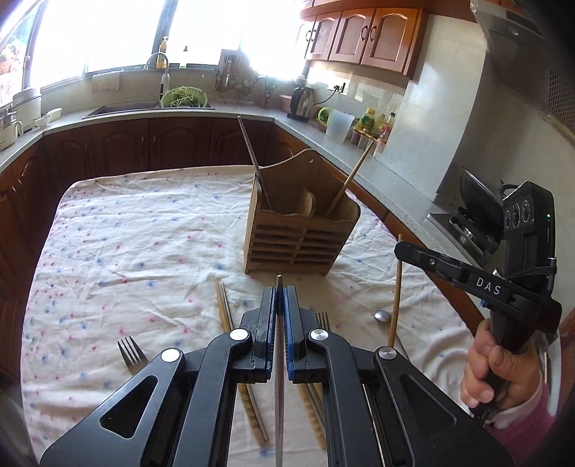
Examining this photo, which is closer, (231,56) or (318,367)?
(318,367)

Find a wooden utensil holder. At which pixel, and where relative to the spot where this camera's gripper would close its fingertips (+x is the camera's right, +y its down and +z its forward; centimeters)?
[300,234], offset (3.3, -3.7, 17.2)

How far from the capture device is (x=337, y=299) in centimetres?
33.9

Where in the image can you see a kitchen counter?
(388, 172)

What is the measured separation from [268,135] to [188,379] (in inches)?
53.48

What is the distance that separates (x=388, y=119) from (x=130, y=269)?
137.1cm

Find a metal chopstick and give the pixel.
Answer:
[279, 377]

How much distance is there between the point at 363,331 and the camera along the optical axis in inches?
11.80

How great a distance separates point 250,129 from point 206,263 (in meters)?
1.083

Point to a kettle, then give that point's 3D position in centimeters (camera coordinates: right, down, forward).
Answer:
(301, 101), at (15.9, -86.3, 123.0)

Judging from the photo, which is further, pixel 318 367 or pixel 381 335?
pixel 381 335

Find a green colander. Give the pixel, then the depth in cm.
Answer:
(184, 97), 111.9 cm

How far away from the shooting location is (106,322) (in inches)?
8.19

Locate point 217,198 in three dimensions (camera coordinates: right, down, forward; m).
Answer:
(-0.131, -0.082, 0.476)

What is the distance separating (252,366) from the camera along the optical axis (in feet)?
0.211

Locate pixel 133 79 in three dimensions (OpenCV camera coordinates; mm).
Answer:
(-1020, -1116, 1034)

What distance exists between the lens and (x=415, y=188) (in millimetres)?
797

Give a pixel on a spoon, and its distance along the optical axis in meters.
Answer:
[382, 315], 0.324 meters

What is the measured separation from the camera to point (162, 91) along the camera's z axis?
1122mm

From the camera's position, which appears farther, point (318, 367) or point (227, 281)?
point (227, 281)

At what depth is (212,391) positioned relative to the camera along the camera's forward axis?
47 millimetres

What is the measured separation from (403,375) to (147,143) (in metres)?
1.319

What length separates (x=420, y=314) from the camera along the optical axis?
0.342 m
